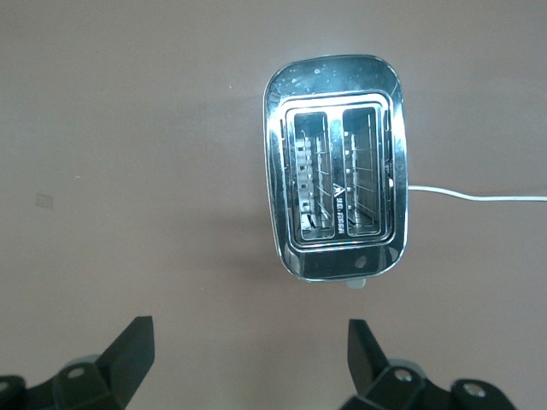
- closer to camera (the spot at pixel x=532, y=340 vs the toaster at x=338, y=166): toaster at x=338, y=166
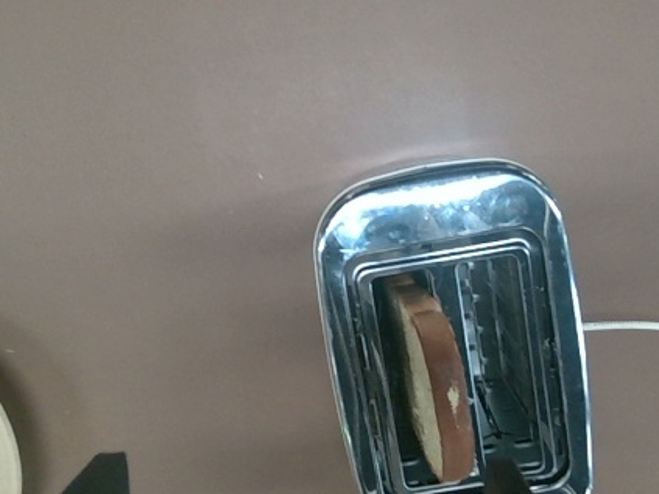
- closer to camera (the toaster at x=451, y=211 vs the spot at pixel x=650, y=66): toaster at x=451, y=211
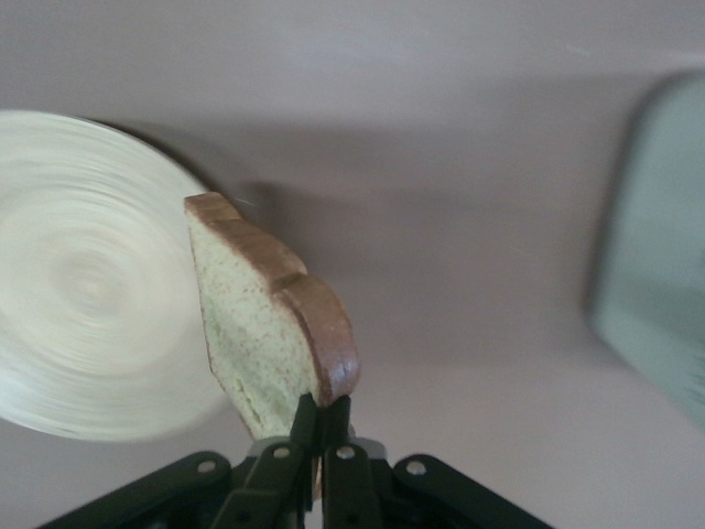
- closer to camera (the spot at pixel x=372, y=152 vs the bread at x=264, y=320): bread at x=264, y=320
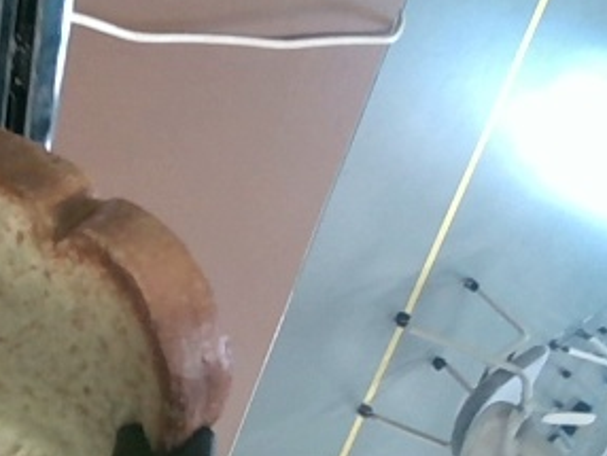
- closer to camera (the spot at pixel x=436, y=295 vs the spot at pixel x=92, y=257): spot at pixel x=92, y=257
